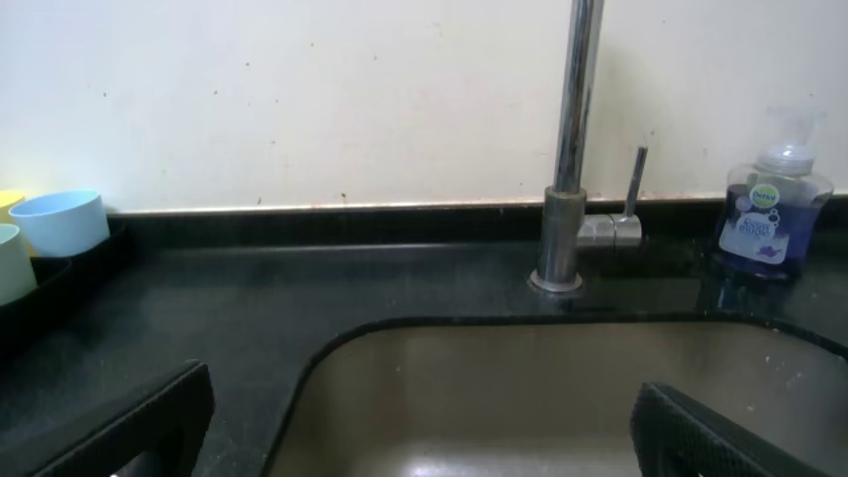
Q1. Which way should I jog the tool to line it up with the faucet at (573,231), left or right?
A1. Right.

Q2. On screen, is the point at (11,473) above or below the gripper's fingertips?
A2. Below.

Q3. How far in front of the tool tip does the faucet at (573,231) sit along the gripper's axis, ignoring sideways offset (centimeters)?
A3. 27.9 cm.

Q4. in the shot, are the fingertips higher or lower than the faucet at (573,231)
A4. Lower.

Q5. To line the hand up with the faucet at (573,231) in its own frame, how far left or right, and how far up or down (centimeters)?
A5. 12.9 cm right; 9.8 cm down.

